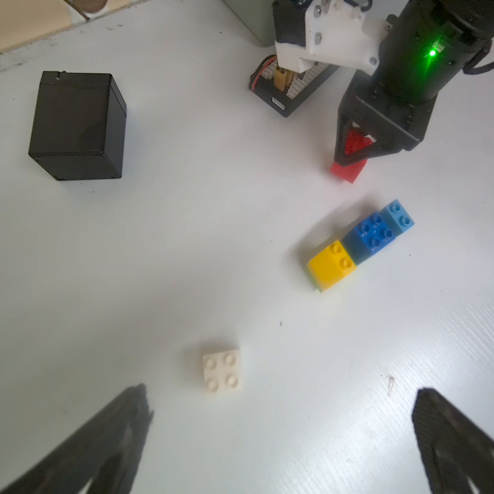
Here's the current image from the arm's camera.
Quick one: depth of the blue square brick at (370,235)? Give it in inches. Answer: 10.6 in
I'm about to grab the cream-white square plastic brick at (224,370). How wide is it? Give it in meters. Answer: 0.031 m
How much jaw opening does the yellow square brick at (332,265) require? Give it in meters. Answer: 0.044 m
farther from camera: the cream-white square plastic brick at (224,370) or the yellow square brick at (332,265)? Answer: The yellow square brick
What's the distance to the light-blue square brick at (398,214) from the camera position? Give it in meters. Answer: 0.285 m
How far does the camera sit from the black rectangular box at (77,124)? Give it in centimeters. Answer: 27.8 cm
